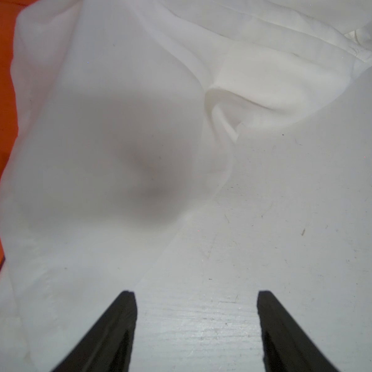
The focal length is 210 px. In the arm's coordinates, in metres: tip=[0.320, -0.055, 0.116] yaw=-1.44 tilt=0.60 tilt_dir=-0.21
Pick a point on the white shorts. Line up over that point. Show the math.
White shorts: pixel (113, 129)
Where the gripper would land: (174, 250)
Gap right in the picture ≈ -0.048 m
Gap up in the picture ≈ 0.089 m
Picture right, in the arm's axes = (cos(yaw), sin(yaw)) = (cos(-1.44), sin(-1.44)) = (0.130, -0.991)
Picture up, in the arm's axes = (-sin(yaw), cos(yaw)) = (0.991, 0.130)
Move = gap right × picture right + gap up × picture up = -0.048 × (0.130, -0.991) + 0.089 × (0.991, 0.130) = (0.082, 0.059) m
Goal = tip + move = (0.320, -0.055) + (0.082, 0.059) = (0.402, 0.004) m
Length of the move = √(0.082² + 0.059²) = 0.101 m
Lined up to begin with (within 0.02 m)? 0.101 ≥ 0.02, so no
